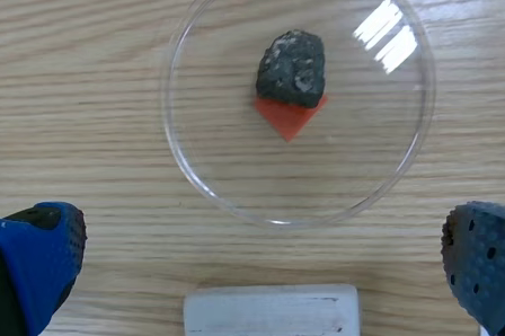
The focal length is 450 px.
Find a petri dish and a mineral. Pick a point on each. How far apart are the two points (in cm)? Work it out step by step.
Petri dish: pixel (202, 161), depth ≈ 16.6 cm
Mineral: pixel (291, 65), depth ≈ 14.2 cm
Gap across the image ≈ 4.1 cm
Depth gap = 16.6 − 14.2 = 2.4 cm
Straight-line distance = √(gap across the image² + depth gap²) = √(4.1² + 2.4²) = 4.8 cm
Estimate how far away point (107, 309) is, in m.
0.179
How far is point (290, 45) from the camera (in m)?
0.142
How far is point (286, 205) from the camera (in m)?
0.163
